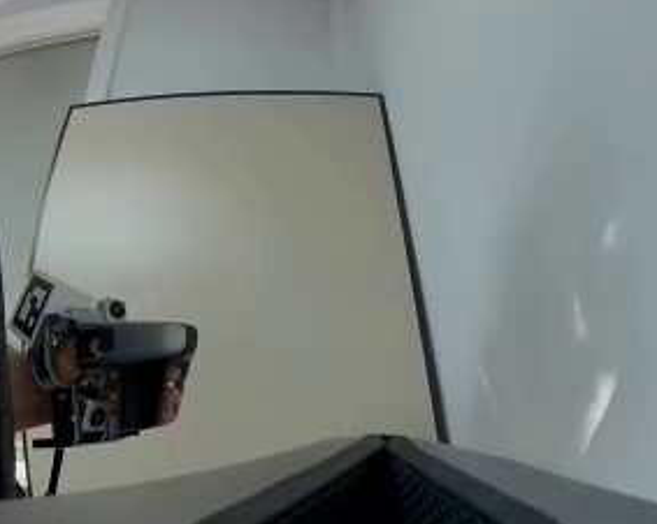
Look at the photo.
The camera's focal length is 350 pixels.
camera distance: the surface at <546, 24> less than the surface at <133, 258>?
Yes.
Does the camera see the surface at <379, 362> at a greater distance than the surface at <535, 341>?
Yes.
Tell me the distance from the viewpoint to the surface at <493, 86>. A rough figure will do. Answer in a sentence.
Its depth is about 45 cm.
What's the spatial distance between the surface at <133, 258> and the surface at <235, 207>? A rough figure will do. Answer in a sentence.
They're about 26 cm apart.
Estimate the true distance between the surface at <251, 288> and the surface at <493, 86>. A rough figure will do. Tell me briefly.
60 cm or so.
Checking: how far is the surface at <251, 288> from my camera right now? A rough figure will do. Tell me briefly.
76 cm from the camera.
